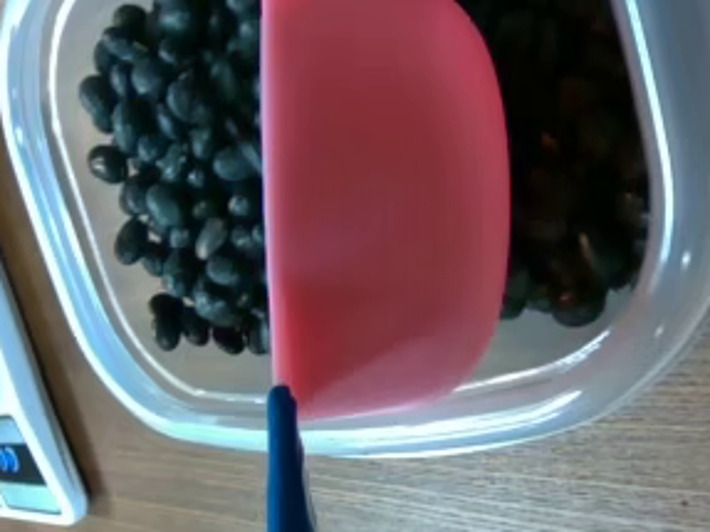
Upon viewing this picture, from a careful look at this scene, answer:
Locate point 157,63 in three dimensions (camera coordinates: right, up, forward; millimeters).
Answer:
(-46, 47, 186)

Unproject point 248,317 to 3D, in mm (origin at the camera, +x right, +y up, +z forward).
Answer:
(-25, -12, 189)

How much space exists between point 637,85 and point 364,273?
0.043 metres

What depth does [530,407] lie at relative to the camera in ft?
0.396

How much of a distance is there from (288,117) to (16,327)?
0.295m

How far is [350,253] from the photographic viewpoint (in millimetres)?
115

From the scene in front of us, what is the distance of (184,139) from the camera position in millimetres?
188

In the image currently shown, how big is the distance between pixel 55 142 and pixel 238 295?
6.1 centimetres

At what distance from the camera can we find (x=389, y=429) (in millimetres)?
141

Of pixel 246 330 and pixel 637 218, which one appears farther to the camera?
pixel 246 330

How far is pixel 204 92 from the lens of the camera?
17.9 centimetres

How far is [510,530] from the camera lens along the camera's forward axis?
225 millimetres

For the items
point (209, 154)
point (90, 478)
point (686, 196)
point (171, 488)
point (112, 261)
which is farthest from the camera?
point (90, 478)

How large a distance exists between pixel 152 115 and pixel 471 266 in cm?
10.6

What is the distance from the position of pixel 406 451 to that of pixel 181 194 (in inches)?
3.41

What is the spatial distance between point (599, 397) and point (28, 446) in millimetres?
321

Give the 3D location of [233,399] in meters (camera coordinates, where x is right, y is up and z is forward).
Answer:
(-0.028, -0.031, 0.183)

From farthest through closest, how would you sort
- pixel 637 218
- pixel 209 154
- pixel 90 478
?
1. pixel 90 478
2. pixel 209 154
3. pixel 637 218

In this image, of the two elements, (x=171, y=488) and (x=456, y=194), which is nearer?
(x=456, y=194)

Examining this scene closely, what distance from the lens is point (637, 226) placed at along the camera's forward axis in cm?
13.0

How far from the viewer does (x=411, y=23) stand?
121 mm

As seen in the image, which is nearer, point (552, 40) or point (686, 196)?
point (686, 196)

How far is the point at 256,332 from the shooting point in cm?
18.9
